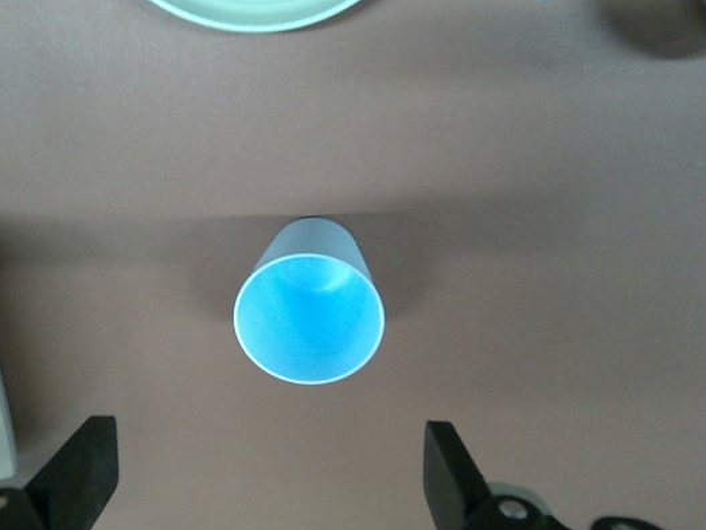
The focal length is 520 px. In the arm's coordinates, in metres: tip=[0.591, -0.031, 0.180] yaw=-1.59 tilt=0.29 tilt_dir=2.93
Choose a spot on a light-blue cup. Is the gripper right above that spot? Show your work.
Light-blue cup: pixel (307, 307)
Going straight down, the gripper lands at: (303, 243)
Offset right in the picture ≈ 0.003 m
Offset up in the picture ≈ -0.041 m
Picture right, in the arm's axes = (cos(yaw), sin(yaw)) = (cos(-1.59), sin(-1.59)) = (-0.019, -1.000)
Picture up, in the arm's axes = (-sin(yaw), cos(yaw)) = (1.000, -0.019)
Move = offset right × picture right + offset up × picture up = 0.003 × (-0.019, -1.000) + (-0.041) × (1.000, -0.019) = (-0.041, -0.002) m
Goal = tip + move = (0.591, -0.031) + (-0.041, -0.002) = (0.550, -0.033) m
Length of the move = √((-0.041)² + (-0.002)²) = 0.041 m
Lined up (within 0.02 m)? 0.041 ≥ 0.02, so no
